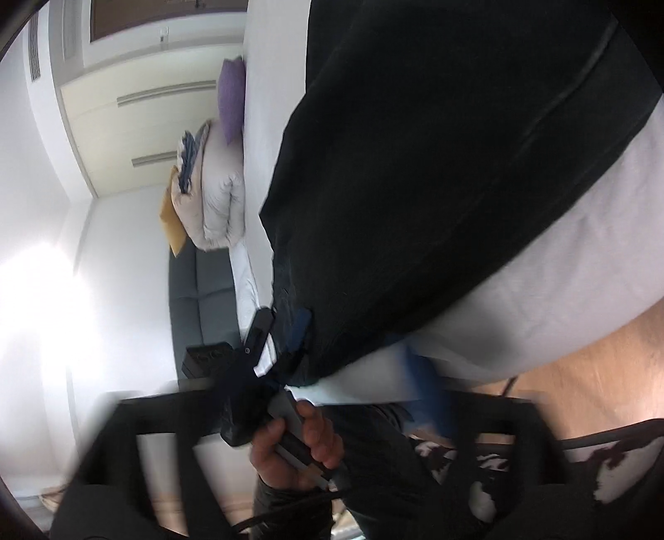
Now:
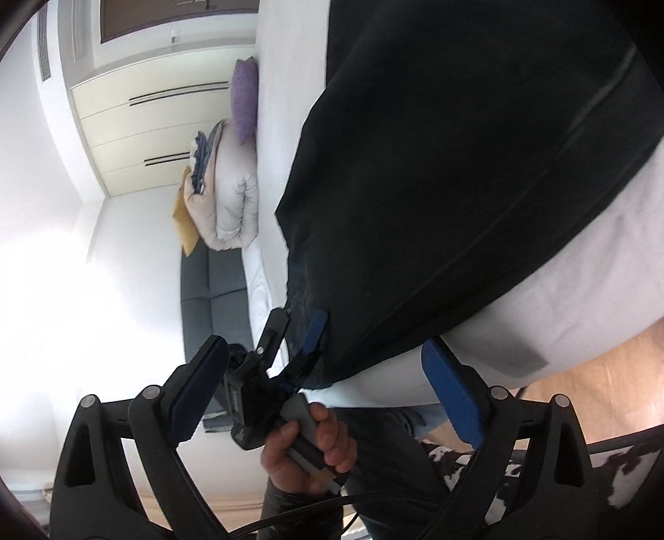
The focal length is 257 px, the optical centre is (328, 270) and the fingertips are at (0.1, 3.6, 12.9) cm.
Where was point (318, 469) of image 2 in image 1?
[306, 465]
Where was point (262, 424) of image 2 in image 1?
[250, 421]
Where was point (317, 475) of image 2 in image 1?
[305, 471]
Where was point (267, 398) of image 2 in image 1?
[254, 396]
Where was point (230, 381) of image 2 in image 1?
[218, 380]
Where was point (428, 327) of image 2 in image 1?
[402, 324]
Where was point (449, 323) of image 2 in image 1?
[420, 322]
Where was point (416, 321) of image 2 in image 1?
[391, 318]
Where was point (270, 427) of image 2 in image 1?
[257, 424]
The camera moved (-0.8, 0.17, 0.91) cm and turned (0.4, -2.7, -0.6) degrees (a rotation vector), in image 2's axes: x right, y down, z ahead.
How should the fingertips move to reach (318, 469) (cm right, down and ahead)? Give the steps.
Match in image 1: (306, 465)
Lens distortion: too large to triangulate
Depth by eye ~ 19.9 cm
Right of the camera ~ -0.9 cm
Down from the camera ~ 19.9 cm
From the fingertips = (right, down, depth) - fingertips = (-0.9, 19.9, 19.9) - (0.1, 3.6, 12.9) = (-1.0, 16.3, 7.0) cm
Between the fingers? no
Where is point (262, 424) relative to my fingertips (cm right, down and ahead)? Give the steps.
Match in image 1: (250, 421)
Lens distortion: too large to triangulate
Depth by eye ~ 21.9 cm
Right of the camera ~ -6.6 cm
Down from the camera ~ 15.6 cm
From the fingertips = (right, down, depth) - fingertips = (-6.6, 15.6, 21.9) - (0.1, 3.6, 12.9) = (-6.7, 12.0, 9.0) cm
Between the fingers? no
